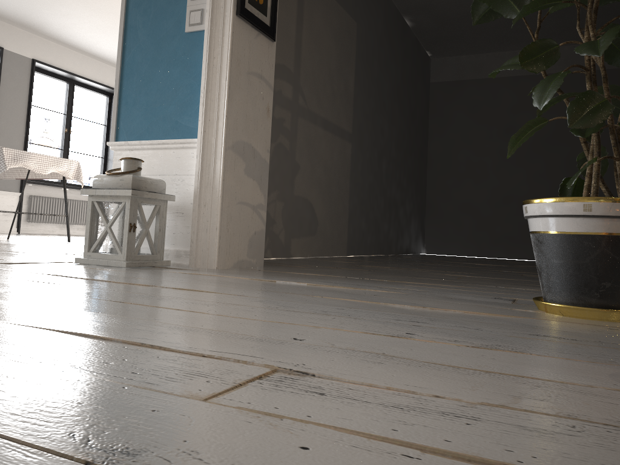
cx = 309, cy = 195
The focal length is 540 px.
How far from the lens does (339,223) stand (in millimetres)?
4912

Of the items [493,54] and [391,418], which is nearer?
[391,418]

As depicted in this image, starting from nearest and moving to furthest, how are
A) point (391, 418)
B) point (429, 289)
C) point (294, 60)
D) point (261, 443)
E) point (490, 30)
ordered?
point (261, 443) < point (391, 418) < point (429, 289) < point (294, 60) < point (490, 30)

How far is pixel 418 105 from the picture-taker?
7577 millimetres

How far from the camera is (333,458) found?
0.40 meters

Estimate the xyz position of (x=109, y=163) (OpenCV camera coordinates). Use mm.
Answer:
(-3592, -587, 9615)

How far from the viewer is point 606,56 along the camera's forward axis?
1656 millimetres

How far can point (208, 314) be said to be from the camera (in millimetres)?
1077

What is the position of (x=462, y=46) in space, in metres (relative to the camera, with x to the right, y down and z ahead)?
(2.19, -2.14, 7.70)

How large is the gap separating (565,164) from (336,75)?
13.7 ft

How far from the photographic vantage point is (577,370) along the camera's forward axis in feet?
2.43

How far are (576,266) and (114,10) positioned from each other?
706cm

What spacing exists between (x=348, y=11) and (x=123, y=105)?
9.62 ft

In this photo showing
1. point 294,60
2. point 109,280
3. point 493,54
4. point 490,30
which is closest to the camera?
point 109,280

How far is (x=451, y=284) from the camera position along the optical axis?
2.16 metres

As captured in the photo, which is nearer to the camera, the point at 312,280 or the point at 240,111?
the point at 312,280

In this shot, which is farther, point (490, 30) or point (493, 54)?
point (493, 54)

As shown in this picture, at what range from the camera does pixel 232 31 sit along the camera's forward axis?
2.48 metres

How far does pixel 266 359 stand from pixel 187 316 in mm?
385

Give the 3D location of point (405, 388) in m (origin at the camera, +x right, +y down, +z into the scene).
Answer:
(0.11, 0.22, 0.60)

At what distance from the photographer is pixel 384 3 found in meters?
6.06

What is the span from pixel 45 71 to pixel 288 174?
6334 mm
